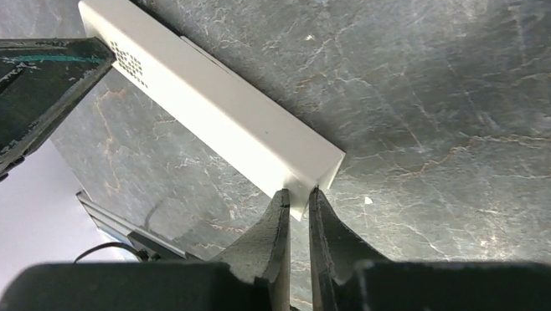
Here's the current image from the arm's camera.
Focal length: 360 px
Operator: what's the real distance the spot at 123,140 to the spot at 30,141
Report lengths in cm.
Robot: Approximately 14.6 centimeters.
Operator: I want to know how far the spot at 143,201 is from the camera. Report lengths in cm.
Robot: About 39.9 centimeters from the camera.
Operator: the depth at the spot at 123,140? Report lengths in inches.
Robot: Approximately 13.1 inches.
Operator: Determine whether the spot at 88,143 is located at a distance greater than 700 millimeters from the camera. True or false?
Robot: false
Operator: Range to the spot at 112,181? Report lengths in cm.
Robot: About 43.9 centimeters.
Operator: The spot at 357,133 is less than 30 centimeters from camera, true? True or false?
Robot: true
